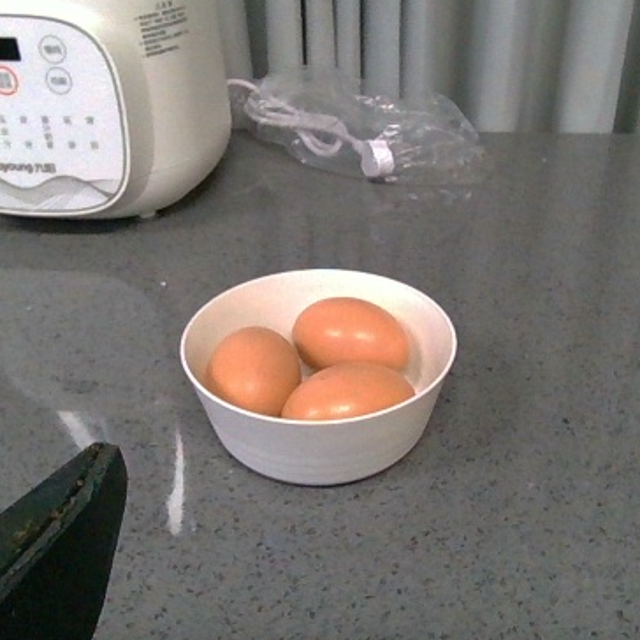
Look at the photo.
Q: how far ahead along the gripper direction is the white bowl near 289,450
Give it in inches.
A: About 5.1 in.
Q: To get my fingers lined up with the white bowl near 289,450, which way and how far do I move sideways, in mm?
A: That's 28 mm to the left.
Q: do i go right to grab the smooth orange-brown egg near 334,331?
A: nope
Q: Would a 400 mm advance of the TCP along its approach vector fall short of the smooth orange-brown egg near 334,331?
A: nope
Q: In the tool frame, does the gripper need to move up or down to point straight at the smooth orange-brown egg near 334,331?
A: Move the gripper down.
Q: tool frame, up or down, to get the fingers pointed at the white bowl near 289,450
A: Move down.
